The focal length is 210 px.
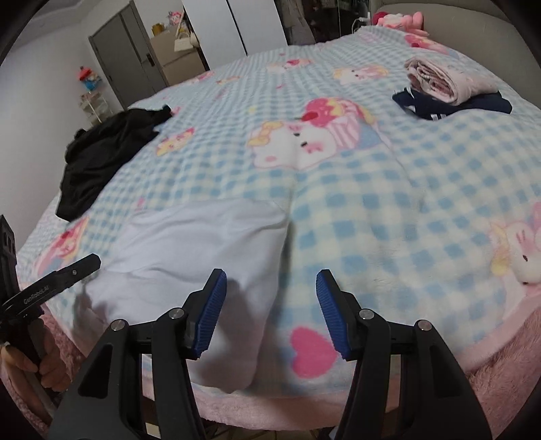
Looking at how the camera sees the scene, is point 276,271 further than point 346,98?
No

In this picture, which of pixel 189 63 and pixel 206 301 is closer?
pixel 206 301

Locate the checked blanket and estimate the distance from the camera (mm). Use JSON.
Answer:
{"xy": [423, 203], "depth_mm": 149}

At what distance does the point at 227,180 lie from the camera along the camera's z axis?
253 millimetres

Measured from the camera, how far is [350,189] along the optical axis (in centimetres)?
16.5

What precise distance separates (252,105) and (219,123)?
0.082m

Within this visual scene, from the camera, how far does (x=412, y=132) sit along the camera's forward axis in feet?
0.693

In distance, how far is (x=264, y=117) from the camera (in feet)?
1.138

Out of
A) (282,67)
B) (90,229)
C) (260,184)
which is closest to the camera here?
(260,184)

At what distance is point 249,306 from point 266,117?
328 millimetres

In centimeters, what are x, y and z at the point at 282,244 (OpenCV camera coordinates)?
(0.9, 1.7, 14.7)

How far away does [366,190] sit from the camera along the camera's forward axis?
16.0 cm

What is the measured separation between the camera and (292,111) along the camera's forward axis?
0.341m

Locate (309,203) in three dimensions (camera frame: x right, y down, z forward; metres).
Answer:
(0.034, -0.014, 0.173)

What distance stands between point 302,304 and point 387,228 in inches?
3.31

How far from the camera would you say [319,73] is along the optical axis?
0.475m

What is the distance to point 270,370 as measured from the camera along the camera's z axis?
0.362 ft

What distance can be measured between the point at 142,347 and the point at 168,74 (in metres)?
2.423
